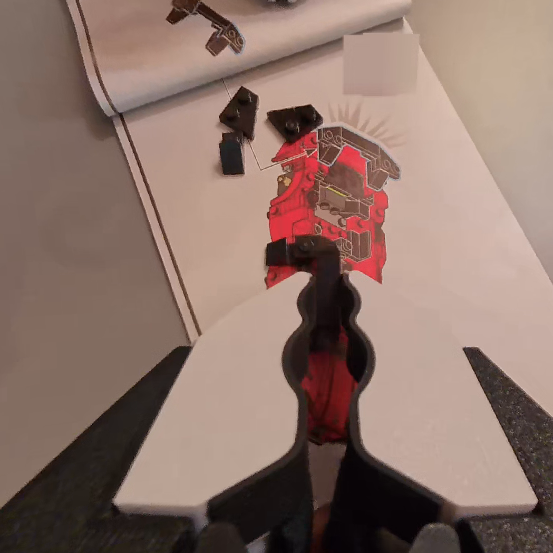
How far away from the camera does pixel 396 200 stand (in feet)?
0.517

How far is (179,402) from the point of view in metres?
0.083

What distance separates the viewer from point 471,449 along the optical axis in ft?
0.219

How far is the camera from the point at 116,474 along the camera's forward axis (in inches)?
2.75

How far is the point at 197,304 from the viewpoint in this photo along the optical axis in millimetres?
156

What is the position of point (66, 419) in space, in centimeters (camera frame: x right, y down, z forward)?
(-6.9, 4.9, 15.1)

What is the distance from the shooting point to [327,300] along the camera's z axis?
143 mm

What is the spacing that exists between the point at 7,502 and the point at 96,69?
0.153 m

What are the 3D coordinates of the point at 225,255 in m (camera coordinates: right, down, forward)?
(-0.017, -0.007, 0.160)

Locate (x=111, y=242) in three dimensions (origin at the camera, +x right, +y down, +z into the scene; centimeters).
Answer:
(-5.9, -1.1, 16.7)

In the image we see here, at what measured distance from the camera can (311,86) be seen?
6.92 inches

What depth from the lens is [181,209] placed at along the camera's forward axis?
16.8 cm

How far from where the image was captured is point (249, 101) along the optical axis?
0.174m
